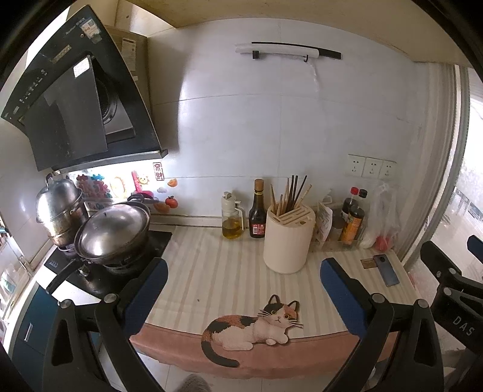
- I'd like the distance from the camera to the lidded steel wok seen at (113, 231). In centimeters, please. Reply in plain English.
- The distance from the camera to the lidded steel wok seen at (113, 231) is 52.4 cm.
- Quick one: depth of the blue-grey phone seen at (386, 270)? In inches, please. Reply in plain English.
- The blue-grey phone seen at (386, 270) is at a depth of 20.6 in.
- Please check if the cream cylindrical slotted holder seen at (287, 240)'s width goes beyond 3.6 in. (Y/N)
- Y
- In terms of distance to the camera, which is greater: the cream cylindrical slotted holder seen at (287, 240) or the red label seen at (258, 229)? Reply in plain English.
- Of the cream cylindrical slotted holder seen at (287, 240) and the red label seen at (258, 229), the one with the larger depth is the red label.
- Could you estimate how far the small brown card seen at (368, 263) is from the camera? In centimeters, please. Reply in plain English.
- From the viewpoint of this photo, the small brown card seen at (368, 263) is 57.3 cm away.
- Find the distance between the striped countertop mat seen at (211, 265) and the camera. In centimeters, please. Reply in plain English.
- Along the camera's viewing axis, the striped countertop mat seen at (211, 265) is 61.9 cm out.
